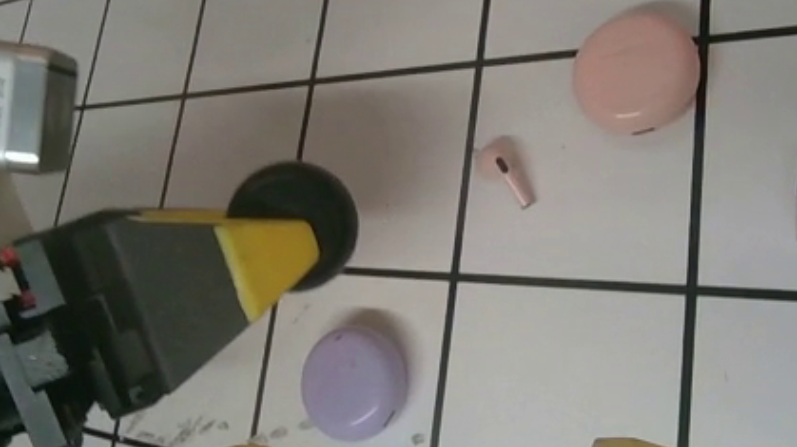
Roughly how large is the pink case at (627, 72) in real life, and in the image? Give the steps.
Real size ≈ 4.8 cm
Opposite edges: (574, 86), (699, 55)
Size in pixels = √((699 − 574)² + (86 − 55)²) = 129 px
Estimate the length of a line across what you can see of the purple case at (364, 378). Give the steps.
Real size ≈ 4.9 cm
Opposite edges: (301, 378), (409, 378)
Size in pixels = 409 − 301 = 108 px
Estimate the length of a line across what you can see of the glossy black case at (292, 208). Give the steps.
Real size ≈ 4.8 cm
Opposite edges: (259, 170), (343, 266)
Size in pixels = √((343 − 259)² + (266 − 170)²) = 128 px
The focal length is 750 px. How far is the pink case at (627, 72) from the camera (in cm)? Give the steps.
Depth = focal length × real size / size in pixels = 750 × 4.8 / 129 = 27.9 cm
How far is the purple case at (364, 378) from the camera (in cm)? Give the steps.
Depth = focal length × real size / size in pixels = 750 × 4.9 / 108 = 34.0 cm
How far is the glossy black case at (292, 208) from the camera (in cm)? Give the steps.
Depth = focal length × real size / size in pixels = 750 × 4.8 / 128 = 28.1 cm
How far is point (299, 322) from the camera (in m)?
0.366
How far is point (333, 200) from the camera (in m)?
0.280
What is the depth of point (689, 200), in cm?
28.5
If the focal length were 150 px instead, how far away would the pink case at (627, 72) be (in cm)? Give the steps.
Depth = focal length × real size / size in pixels = 150 × 4.8 / 129 = 5.6 cm
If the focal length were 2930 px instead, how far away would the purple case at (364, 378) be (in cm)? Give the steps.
Depth = focal length × real size / size in pixels = 2930 × 4.9 / 108 = 132.9 cm
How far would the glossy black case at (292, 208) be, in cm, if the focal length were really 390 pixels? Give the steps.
Depth = focal length × real size / size in pixels = 390 × 4.8 / 128 = 14.6 cm
